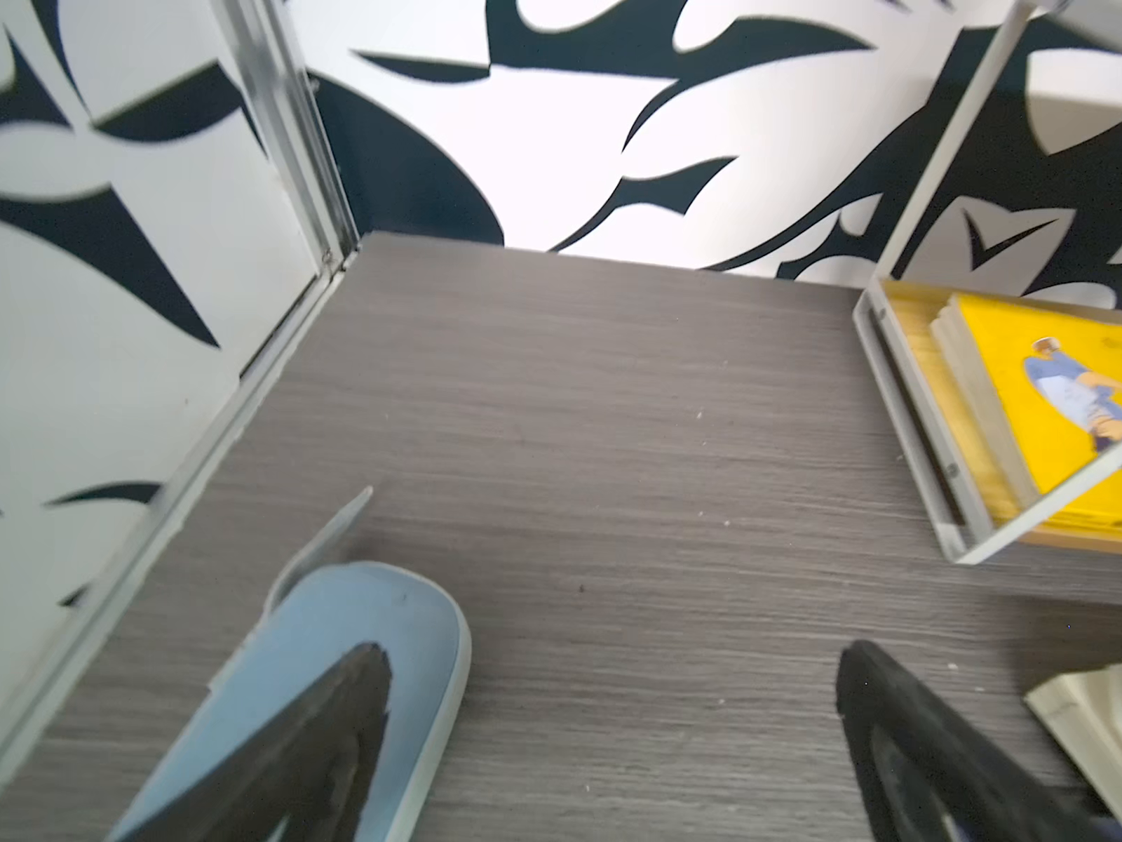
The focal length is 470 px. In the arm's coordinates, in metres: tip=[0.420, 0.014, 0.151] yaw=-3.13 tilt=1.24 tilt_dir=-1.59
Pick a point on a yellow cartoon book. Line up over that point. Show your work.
Yellow cartoon book: at (1101, 423)
Going straight down, the gripper lands at: (581, 784)
Gap right in the image: about 0.287 m
Gap up in the image: about 0.145 m
Image right, in the arm's axes = (cos(yaw), sin(yaw)) = (cos(-3.13), sin(-3.13)) = (-1.000, -0.012)
Image up, in the arm's axes = (-sin(yaw), cos(yaw)) = (0.012, -1.000)
Move = gap right * image right + gap up * image up = 0.287 * (-1.000, -0.012) + 0.145 * (0.012, -1.000) = (-0.285, -0.148) m
Goal = tip + move = (0.420, 0.014) + (-0.285, -0.148) = (0.135, -0.134) m
Length of the move = sqrt((-0.285)^2 + (-0.148)^2) = 0.321 m
Lined up to begin with (within 0.02 m)? 0.321 >= 0.02, so no
